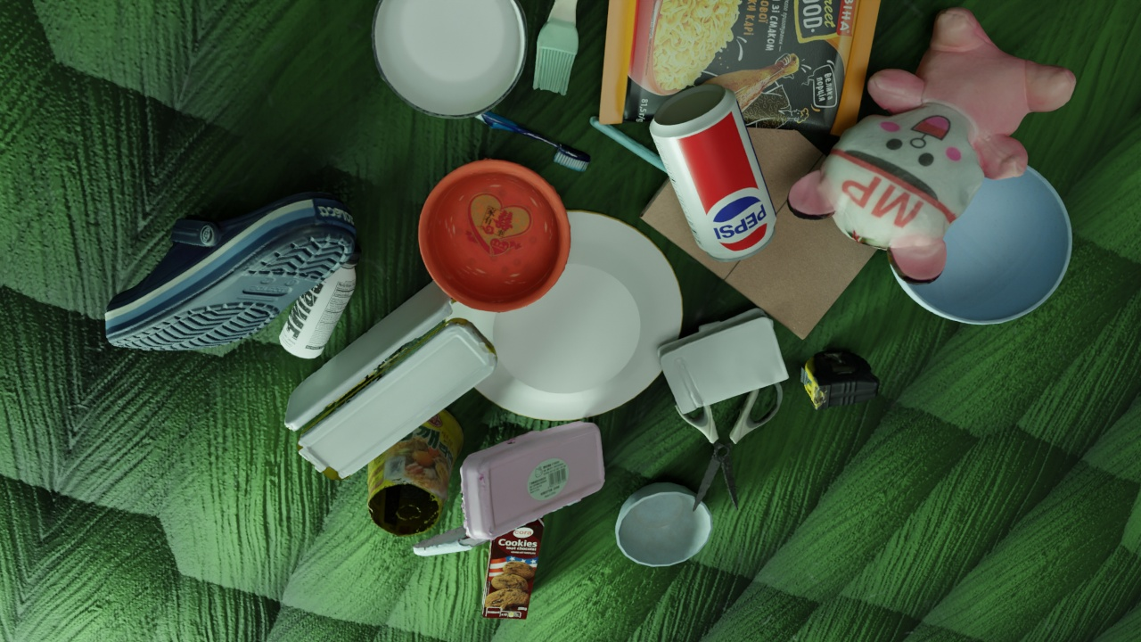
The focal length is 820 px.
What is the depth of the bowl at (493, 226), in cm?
71.1
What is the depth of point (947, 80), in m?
0.626
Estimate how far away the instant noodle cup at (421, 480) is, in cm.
79.5
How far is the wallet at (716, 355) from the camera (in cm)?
80.3
